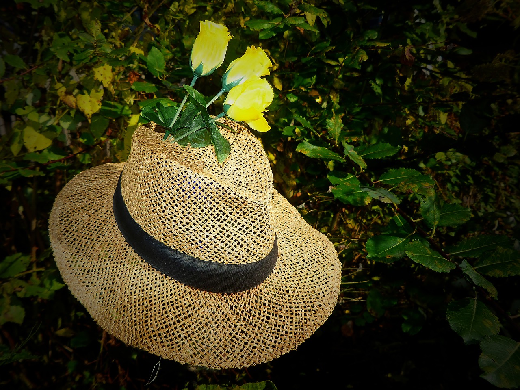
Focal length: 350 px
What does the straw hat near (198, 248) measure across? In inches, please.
approximately 12.7 inches
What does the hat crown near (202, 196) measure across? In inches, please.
approximately 6.7 inches
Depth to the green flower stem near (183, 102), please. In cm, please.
approximately 37.7 centimeters
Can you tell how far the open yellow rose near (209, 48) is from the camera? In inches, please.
approximately 14.0 inches
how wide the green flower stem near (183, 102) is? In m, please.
approximately 0.004 meters
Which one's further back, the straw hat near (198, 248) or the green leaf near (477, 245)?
the green leaf
